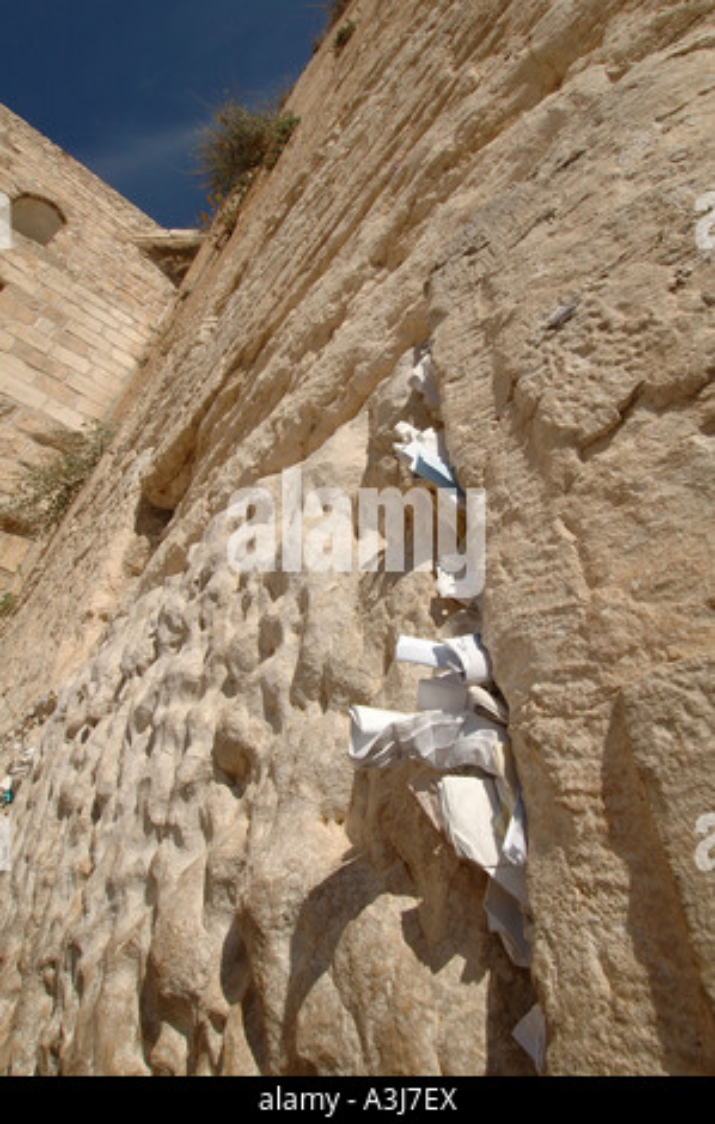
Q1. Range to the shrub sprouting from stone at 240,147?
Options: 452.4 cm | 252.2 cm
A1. 452.4 cm

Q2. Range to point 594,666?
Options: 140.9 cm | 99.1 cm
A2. 99.1 cm

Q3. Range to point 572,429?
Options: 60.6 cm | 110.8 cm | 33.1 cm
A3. 110.8 cm

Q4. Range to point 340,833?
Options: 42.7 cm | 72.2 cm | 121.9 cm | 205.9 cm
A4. 121.9 cm

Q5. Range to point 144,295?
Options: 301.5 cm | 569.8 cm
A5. 569.8 cm

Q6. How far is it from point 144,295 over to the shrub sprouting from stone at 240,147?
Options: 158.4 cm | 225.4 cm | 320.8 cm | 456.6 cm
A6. 158.4 cm

